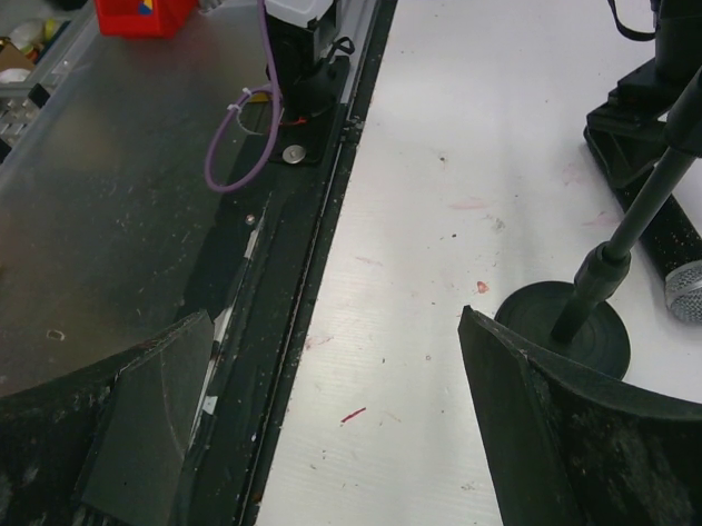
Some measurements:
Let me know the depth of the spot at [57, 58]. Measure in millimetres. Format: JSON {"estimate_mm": 757}
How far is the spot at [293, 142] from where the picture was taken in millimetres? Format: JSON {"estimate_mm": 546}
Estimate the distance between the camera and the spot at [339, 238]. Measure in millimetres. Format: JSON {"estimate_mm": 472}
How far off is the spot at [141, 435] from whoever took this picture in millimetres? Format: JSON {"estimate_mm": 100}
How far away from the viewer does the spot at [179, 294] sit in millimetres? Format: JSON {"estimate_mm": 470}
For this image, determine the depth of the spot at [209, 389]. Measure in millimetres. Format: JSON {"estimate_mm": 413}
